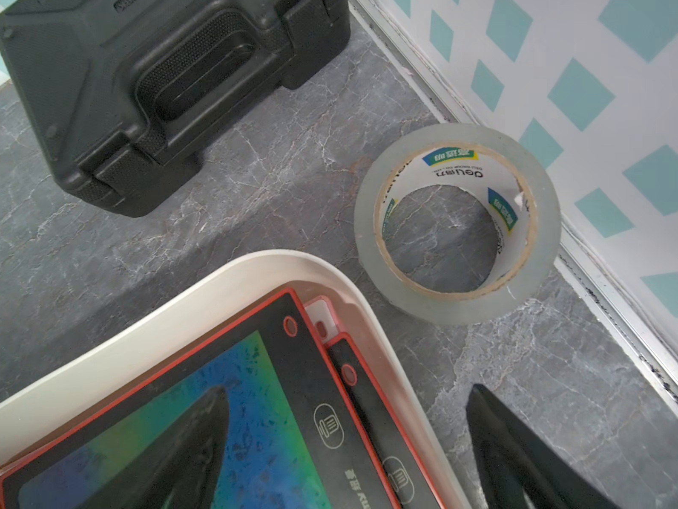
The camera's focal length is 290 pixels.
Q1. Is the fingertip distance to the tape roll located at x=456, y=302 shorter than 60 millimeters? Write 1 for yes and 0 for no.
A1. 0

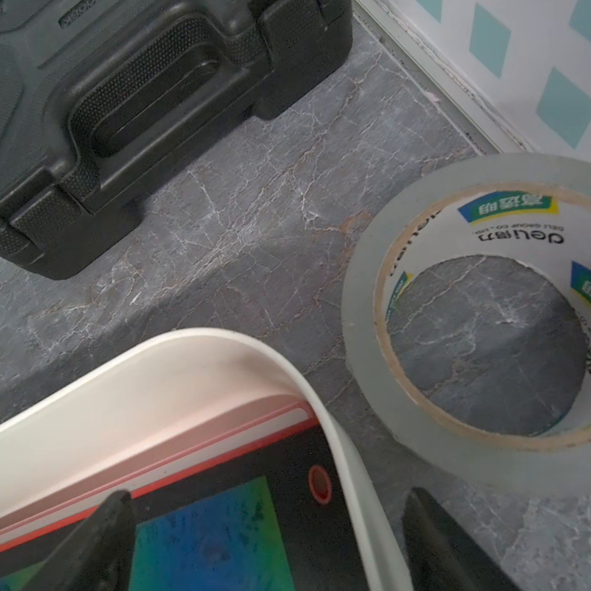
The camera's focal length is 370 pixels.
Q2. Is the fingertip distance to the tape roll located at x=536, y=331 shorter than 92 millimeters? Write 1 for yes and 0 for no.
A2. 0

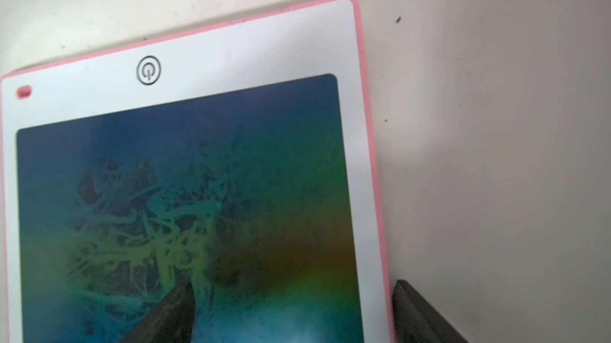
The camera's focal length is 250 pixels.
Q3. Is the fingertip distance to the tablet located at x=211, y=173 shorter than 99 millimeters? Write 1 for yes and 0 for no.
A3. 1

